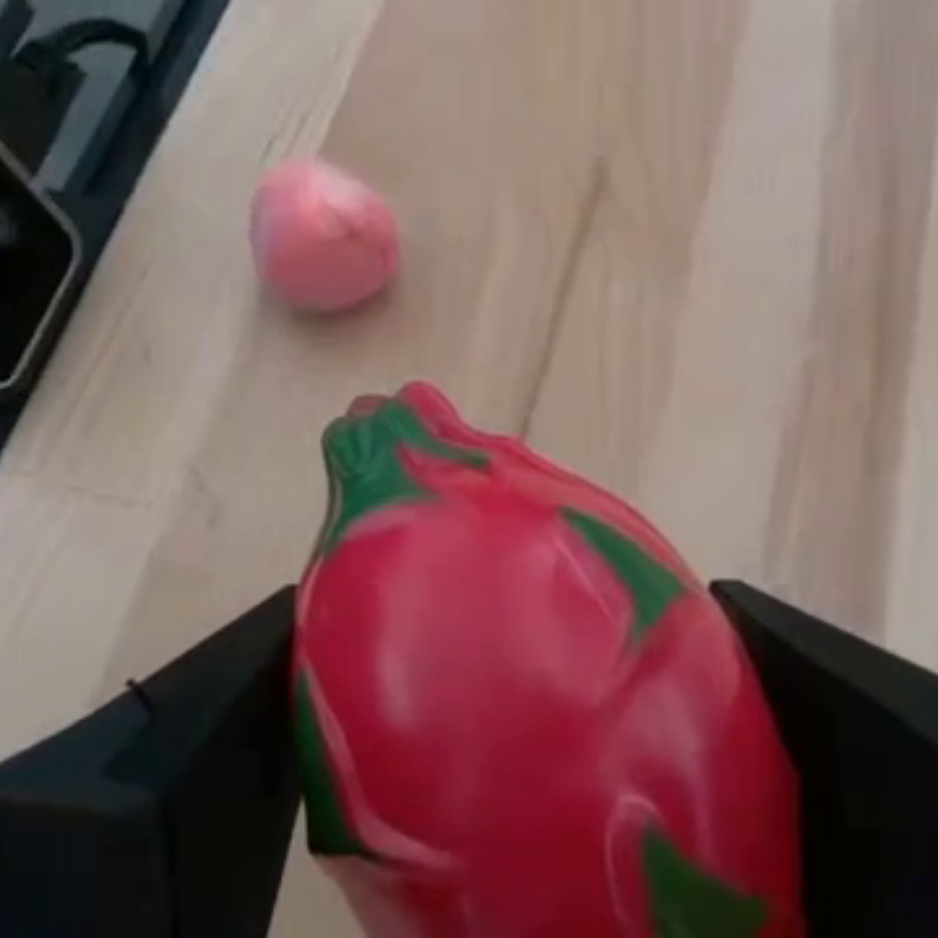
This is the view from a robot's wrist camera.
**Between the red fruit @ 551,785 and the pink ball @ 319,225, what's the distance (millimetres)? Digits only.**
132

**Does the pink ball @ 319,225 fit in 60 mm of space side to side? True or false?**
True.

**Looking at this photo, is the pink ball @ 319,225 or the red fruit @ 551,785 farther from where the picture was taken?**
pink ball

